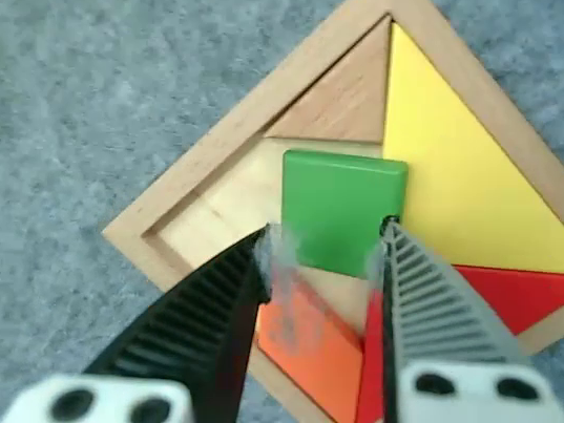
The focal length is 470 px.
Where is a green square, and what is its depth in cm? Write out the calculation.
Position in the image: (336, 208)
Edge pixels: (333, 271), (347, 154)
Size in the image = sqrt((347 - 333)^2 + (271 - 154)^2) = 118 px
True size ≈ 3.6 cm
Depth = focal length * true size / size in the image = 470 * 3.6 / 118 = 14.3 cm
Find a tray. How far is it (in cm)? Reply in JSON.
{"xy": [227, 124], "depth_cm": 13.8}
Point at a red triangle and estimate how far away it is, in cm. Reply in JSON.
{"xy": [520, 297], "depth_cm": 14.6}
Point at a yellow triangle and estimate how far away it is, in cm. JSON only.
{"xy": [468, 183], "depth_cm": 13.6}
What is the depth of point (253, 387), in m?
0.18
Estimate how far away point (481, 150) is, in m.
0.13
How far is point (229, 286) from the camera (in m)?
0.11
